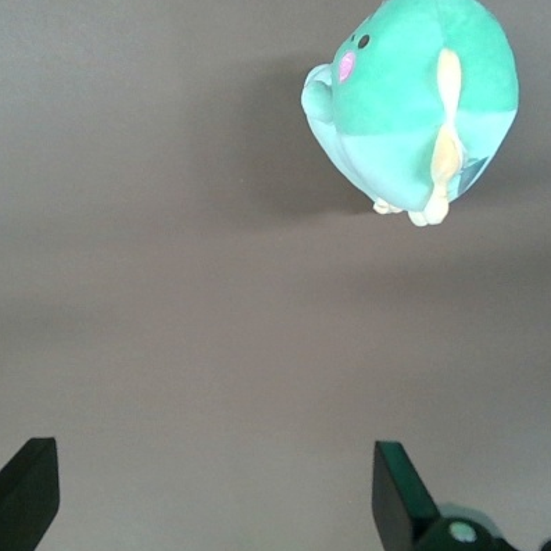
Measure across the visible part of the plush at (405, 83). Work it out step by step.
Real size ≈ 10.6 cm
Endpoints: (355, 31), (486, 167)
Size in pixels = √((486 - 355)² + (167 - 31)²) = 189 px
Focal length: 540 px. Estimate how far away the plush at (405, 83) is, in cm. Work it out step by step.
Depth = focal length × real size / size in pixels = 540 × 10.6 / 189 = 30.3 cm
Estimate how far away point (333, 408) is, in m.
0.539
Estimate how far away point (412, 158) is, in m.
0.292
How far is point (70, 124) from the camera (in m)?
0.461
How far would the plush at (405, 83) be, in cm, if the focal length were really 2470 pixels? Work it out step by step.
Depth = focal length × real size / size in pixels = 2470 × 10.6 / 189 = 138.5 cm
